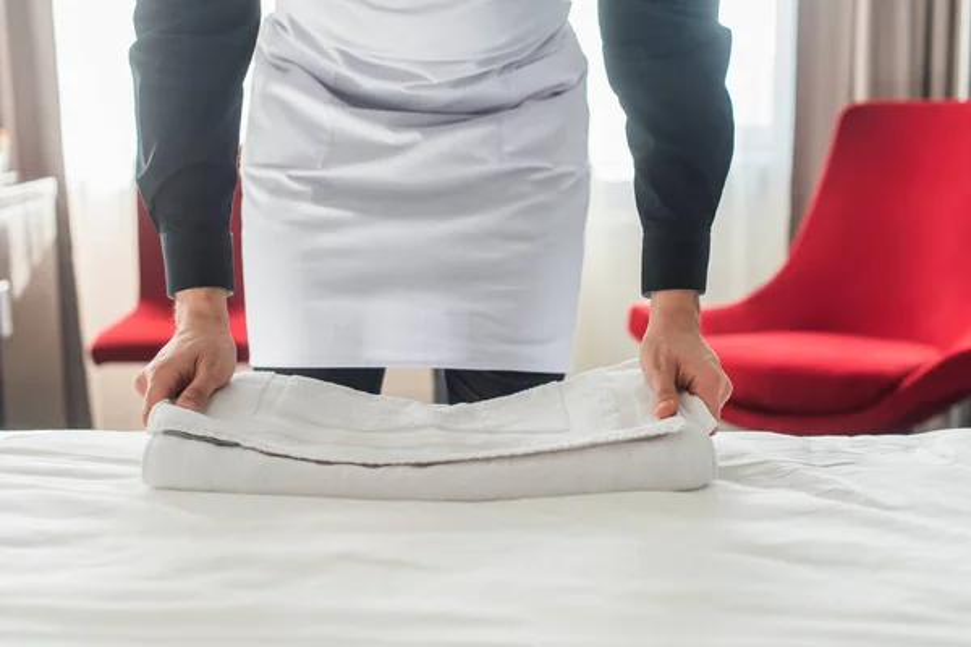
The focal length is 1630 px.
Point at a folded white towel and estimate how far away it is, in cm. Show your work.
Position in the image: (429, 440)
Edges: (148, 445), (711, 440)
Size in the image = sqrt((711 - 148)**2 + (445 - 440)**2) = 563 px
Physical size ~ 49.0 cm
Depth = focal length * physical size / size in the image = 1630 * 49.0 / 563 = 141.9 cm
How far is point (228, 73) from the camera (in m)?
1.704
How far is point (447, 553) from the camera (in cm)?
129.2
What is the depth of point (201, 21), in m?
1.688
